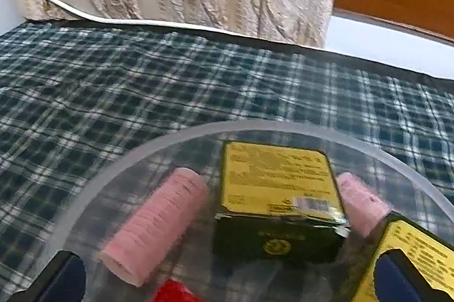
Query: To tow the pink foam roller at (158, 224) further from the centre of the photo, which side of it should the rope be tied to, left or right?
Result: left
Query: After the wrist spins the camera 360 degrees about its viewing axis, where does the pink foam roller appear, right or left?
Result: left
